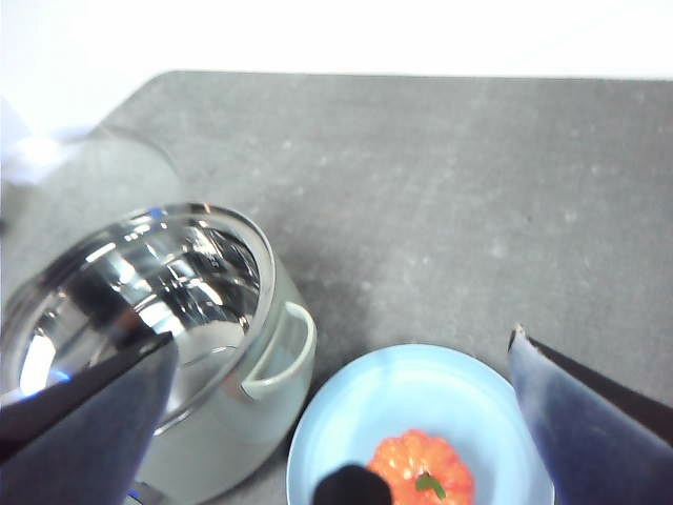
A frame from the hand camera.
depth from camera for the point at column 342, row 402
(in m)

0.419 meters.

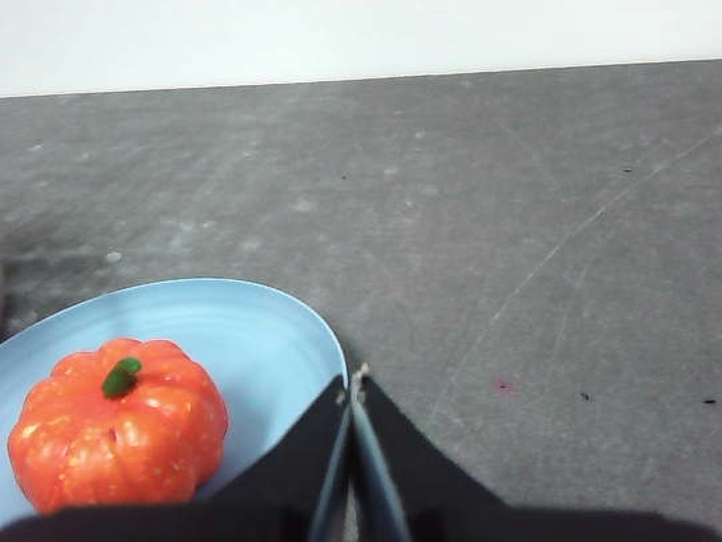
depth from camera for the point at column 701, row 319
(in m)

0.317 meters.

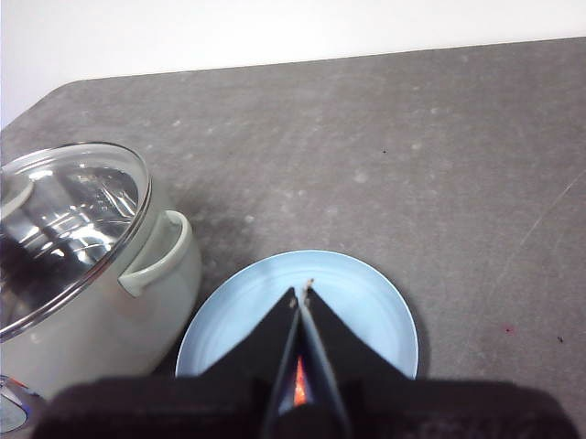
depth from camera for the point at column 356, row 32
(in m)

0.725 meters.

